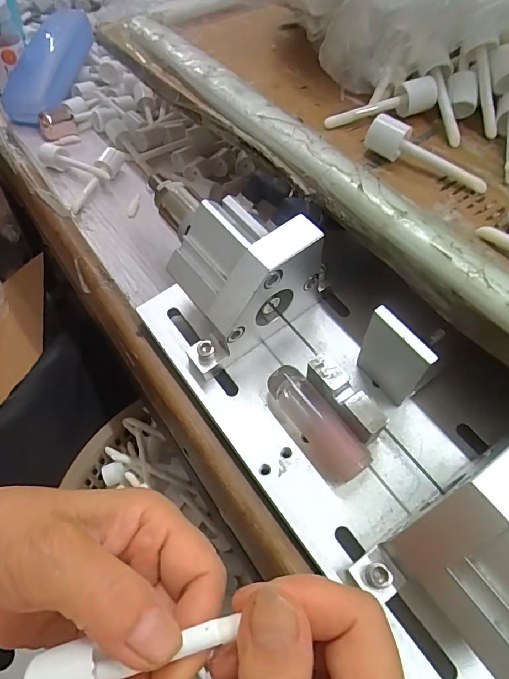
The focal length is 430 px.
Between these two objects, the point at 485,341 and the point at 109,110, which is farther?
the point at 109,110

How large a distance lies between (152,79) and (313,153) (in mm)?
171

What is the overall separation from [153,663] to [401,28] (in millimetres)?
351

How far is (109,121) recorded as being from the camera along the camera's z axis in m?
0.44

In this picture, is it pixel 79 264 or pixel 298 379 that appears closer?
pixel 298 379

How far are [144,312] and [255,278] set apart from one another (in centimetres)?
10.3

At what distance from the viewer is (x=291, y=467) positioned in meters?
0.24

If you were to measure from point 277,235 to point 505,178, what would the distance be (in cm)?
14.2

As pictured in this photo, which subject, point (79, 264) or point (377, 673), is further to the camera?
point (79, 264)

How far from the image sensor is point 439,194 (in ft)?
0.83

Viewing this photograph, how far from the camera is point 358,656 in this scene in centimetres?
11.9

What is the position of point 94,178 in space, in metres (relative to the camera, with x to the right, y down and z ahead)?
(-0.147, -0.147, 0.397)

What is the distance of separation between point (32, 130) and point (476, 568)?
527 millimetres

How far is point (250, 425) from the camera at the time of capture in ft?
0.83

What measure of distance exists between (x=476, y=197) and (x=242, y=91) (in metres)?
0.17

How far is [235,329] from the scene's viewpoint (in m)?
0.24

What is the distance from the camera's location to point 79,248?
34.8 centimetres

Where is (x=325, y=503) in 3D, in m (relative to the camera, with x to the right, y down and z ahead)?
(0.038, 0.087, 0.232)

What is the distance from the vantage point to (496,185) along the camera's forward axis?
25.7 centimetres

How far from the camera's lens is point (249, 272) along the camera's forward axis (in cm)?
22.6

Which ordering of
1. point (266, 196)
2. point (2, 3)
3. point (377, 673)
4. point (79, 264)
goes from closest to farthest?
point (377, 673) → point (266, 196) → point (79, 264) → point (2, 3)

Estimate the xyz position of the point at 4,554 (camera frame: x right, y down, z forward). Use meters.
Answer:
(-0.078, 0.067, 0.135)

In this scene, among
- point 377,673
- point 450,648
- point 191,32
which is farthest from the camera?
point 191,32
